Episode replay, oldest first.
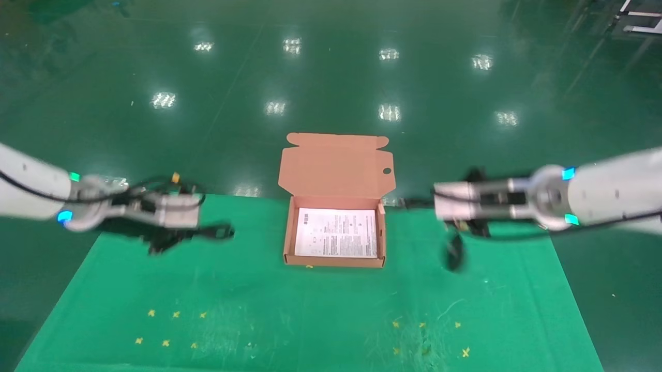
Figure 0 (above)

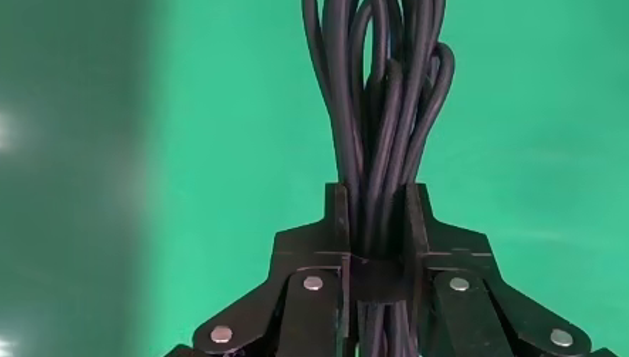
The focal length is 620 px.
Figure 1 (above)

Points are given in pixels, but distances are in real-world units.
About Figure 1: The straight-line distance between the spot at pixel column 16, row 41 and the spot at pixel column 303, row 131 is 22 cm.
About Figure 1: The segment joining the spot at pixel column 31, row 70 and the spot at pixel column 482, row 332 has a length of 40 cm.
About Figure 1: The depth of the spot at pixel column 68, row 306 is 46 cm.
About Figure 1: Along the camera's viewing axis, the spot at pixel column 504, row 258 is 32 cm out.
